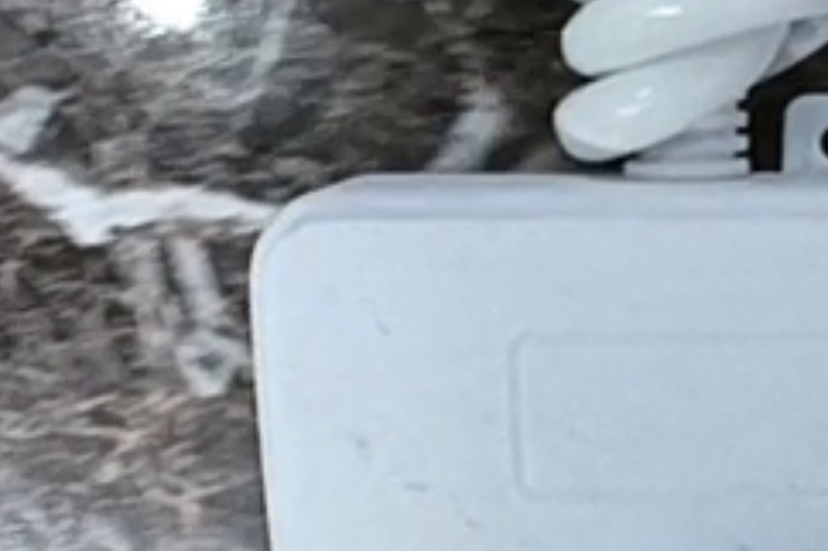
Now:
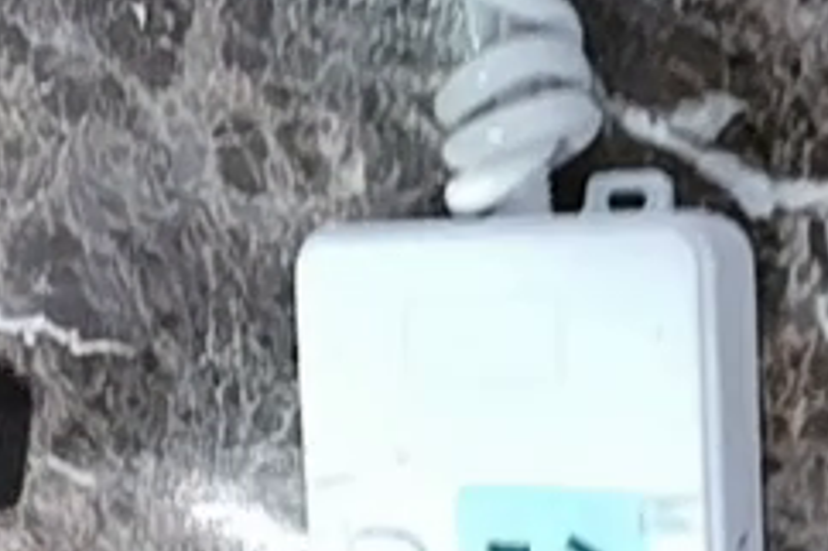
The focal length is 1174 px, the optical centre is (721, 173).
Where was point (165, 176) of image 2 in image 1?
out of view
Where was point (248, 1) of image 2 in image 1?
out of view
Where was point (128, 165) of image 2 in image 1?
out of view
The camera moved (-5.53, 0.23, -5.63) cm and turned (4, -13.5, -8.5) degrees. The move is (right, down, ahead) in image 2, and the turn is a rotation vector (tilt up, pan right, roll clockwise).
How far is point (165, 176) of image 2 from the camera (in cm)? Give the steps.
Match in image 1: out of view, so can't triangulate
Estimated depth ≈ 24.5 cm
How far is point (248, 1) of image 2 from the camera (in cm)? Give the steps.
Match in image 1: out of view, so can't triangulate
Estimated depth ≈ 24.2 cm
